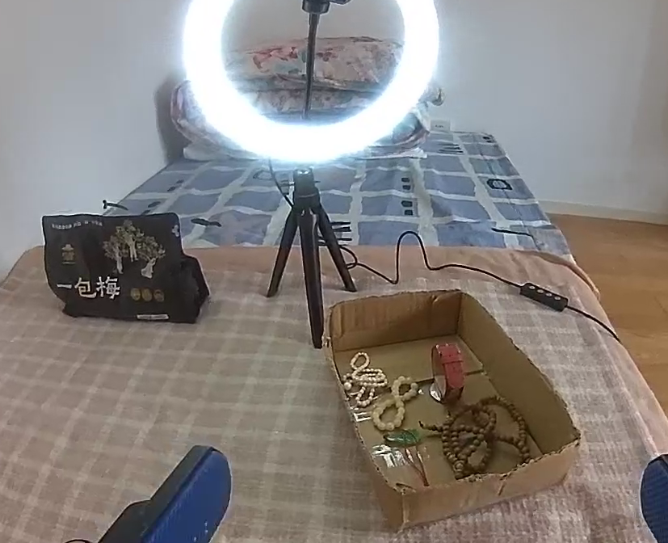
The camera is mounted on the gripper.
Seen from the camera, the tripod at (311, 47) lies at a depth of 0.477m.
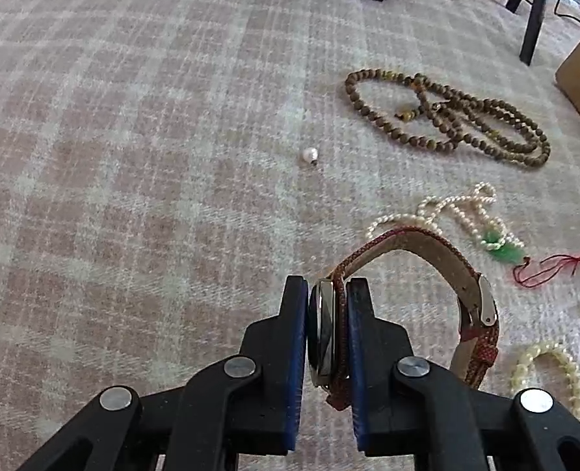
Seen from the camera, the red-brown strap at (443, 262) lies at a depth of 0.118m.
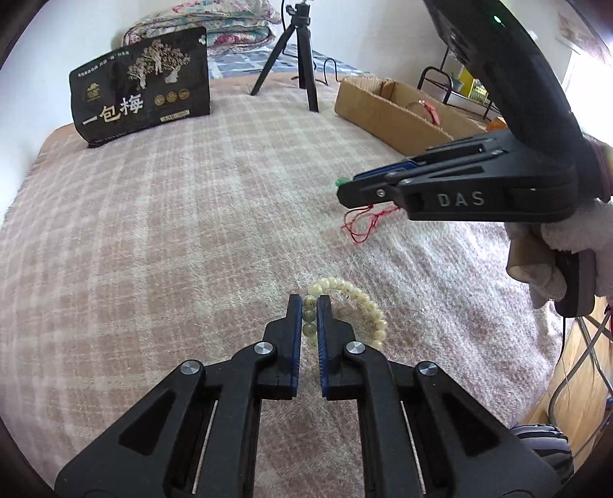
Seen from the camera, the spot at pixel (362, 67) lies at a depth of 1.513m.
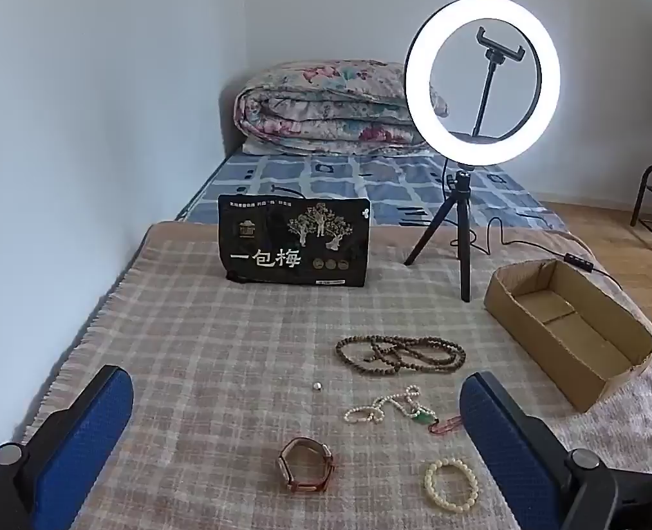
Seen from the camera, the green pendant at (421, 418) lies at a depth of 0.420m.
